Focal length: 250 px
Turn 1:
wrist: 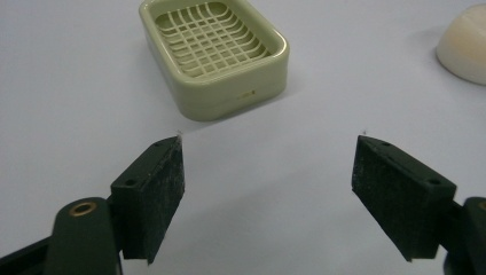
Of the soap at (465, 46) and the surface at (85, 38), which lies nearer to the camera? The closer one is the soap at (465, 46).
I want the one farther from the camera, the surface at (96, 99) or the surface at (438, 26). The surface at (438, 26).
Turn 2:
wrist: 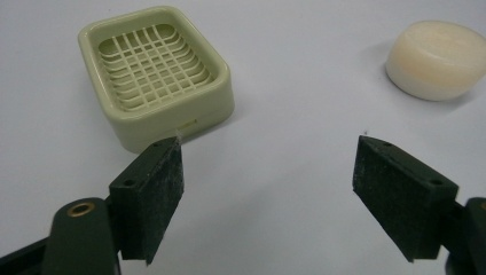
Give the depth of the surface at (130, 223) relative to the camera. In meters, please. Approximately 0.067 metres.
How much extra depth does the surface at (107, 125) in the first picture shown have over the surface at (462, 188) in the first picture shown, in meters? It's 0.027 metres deeper.
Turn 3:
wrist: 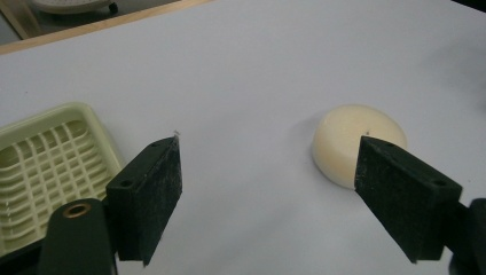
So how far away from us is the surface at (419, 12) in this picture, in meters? The surface at (419, 12) sits about 0.374 metres away.
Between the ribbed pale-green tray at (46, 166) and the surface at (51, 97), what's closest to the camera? The ribbed pale-green tray at (46, 166) is closest.
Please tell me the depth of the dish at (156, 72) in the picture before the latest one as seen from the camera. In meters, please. Roughly 0.190 metres.
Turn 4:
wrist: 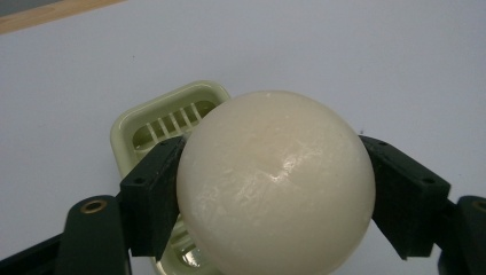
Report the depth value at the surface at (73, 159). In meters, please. Around 0.192 metres.
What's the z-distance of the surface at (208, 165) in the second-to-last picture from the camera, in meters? Its depth is about 0.205 metres.
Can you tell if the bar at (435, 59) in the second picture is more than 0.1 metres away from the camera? yep
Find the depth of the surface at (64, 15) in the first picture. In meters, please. Around 0.254 metres.
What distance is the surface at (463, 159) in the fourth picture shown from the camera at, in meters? 0.185 metres from the camera.
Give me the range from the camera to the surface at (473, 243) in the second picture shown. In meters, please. 0.055 metres, roughly.
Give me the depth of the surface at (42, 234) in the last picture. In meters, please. It's 0.167 metres away.
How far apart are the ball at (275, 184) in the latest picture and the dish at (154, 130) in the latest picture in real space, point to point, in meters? Close to 0.140 metres.
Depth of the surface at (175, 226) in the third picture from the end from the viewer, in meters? It's about 0.139 metres away.
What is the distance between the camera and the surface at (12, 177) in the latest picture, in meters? Maybe 0.186 metres.
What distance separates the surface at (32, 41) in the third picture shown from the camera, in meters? Its depth is about 0.329 metres.
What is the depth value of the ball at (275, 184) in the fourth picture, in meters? Approximately 0.067 metres.
